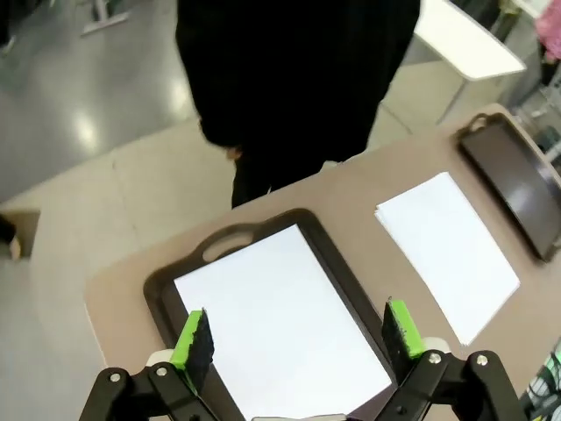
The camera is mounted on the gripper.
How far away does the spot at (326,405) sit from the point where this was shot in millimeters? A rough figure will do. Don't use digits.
three hundred eighty-nine millimetres
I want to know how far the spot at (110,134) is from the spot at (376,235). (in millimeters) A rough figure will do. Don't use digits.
one thousand six hundred eighty-one millimetres
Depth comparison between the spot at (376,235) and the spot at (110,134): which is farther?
the spot at (110,134)
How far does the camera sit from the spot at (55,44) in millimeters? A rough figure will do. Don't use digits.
two thousand seventeen millimetres
